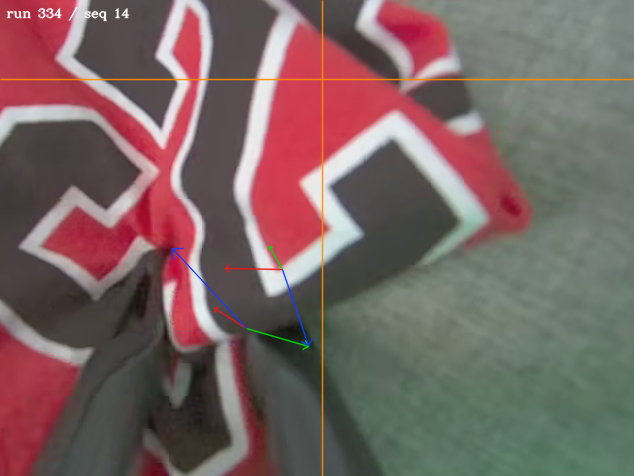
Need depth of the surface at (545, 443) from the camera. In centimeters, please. Around 8.3 cm.
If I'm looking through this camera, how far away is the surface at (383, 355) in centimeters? Around 8.7 cm.
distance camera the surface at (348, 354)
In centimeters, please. Around 8.8 cm.
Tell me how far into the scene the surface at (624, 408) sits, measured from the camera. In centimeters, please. Around 8.0 cm.
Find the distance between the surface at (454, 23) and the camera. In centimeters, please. Around 8.4 cm.
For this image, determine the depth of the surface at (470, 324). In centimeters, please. Around 8.4 cm.
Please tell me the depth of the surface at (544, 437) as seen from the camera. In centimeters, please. Around 8.3 cm.
